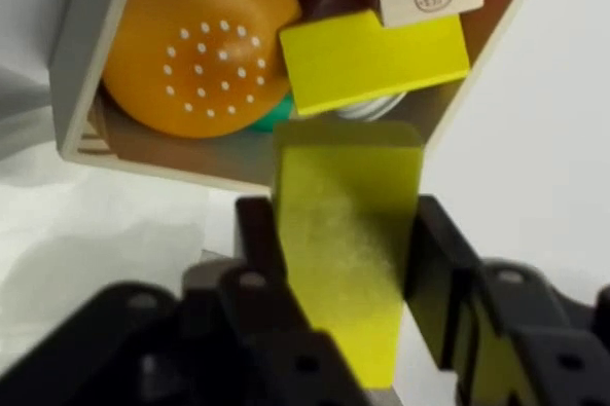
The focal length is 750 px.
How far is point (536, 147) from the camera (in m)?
0.38
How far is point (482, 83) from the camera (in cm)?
35.1
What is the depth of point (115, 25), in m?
0.23
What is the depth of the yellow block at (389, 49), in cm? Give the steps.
Physical span ~ 5.9 cm
Opposite edges: (289, 73), (462, 33)
Span in the image = sqrt((462 - 289)**2 + (73 - 33)**2) = 178 px
Distance = focal length * physical span / span in the image = 750 * 5.9 / 178 = 24.9 cm
